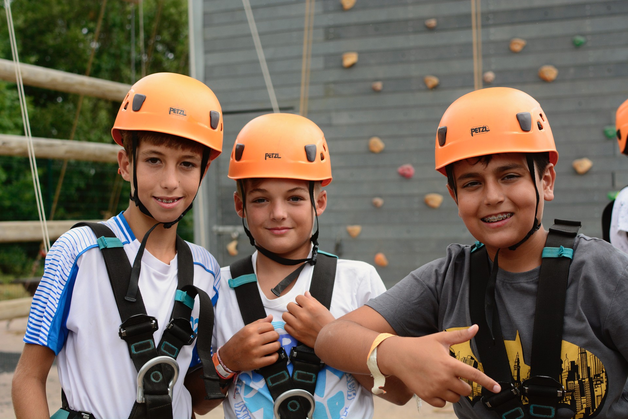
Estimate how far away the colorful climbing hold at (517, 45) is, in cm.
659.0
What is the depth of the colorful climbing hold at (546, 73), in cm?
652.0
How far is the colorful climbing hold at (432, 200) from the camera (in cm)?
698.8
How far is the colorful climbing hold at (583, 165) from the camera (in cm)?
649.2
